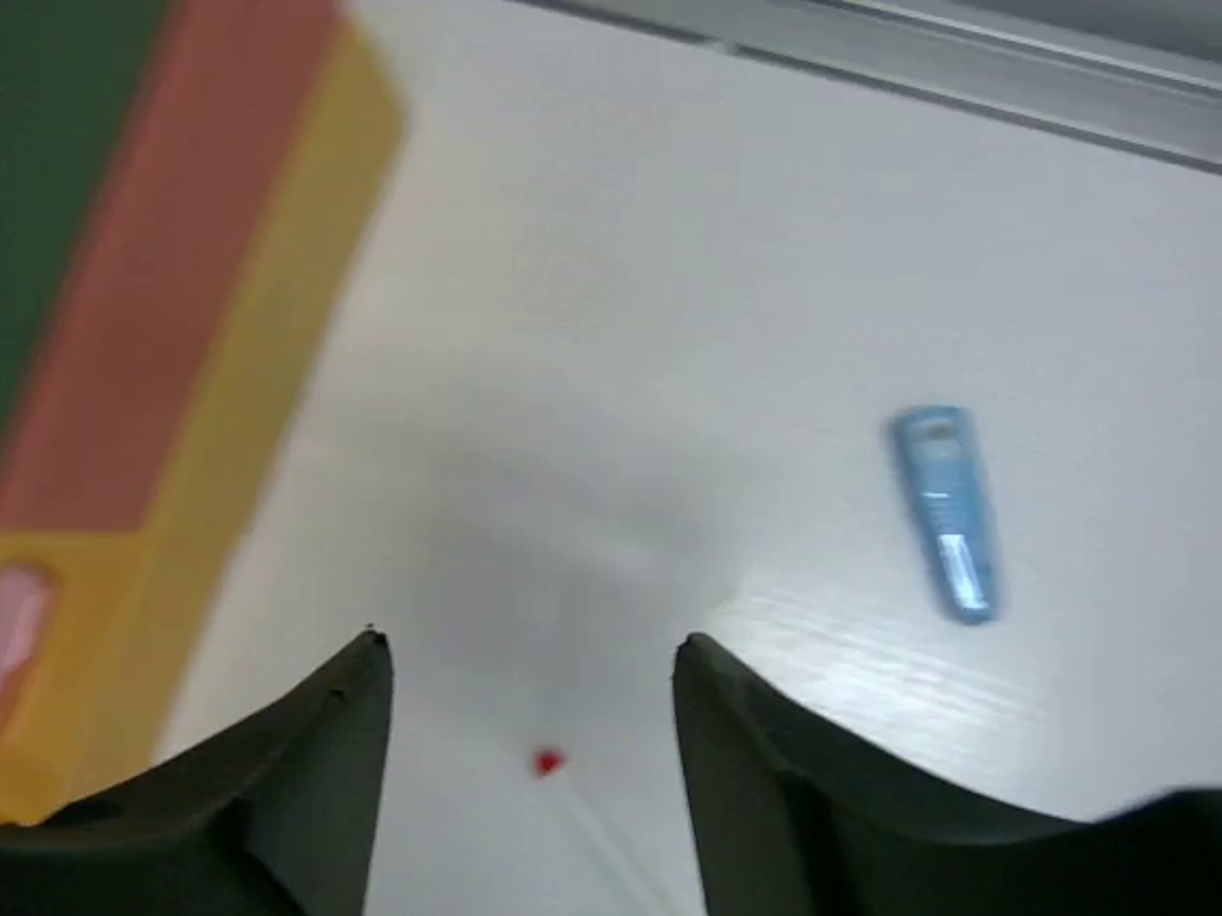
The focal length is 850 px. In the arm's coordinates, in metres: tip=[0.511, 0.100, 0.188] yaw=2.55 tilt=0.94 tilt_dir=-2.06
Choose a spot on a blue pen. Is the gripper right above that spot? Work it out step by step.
Blue pen: pixel (936, 451)
Spot straight below the gripper: (608, 619)
Offset right in the image ~ 0.127 m
Offset up in the image ~ 0.064 m
Image right, in the arm's axes = (cos(yaw), sin(yaw)) = (cos(2.55), sin(2.55)) = (-0.830, 0.558)
Image up, in the arm's axes = (-sin(yaw), cos(yaw)) = (-0.558, -0.830)
Move = offset right * image right + offset up * image up = 0.127 * (-0.830, 0.558) + 0.064 * (-0.558, -0.830) = (-0.141, 0.018) m
Goal = tip + move = (0.511, 0.100) + (-0.141, 0.018) = (0.370, 0.118) m
Distance to move = sqrt((-0.141)**2 + 0.018**2) = 0.142 m
Lined up (within 0.02 m)? 0.142 >= 0.02, so no
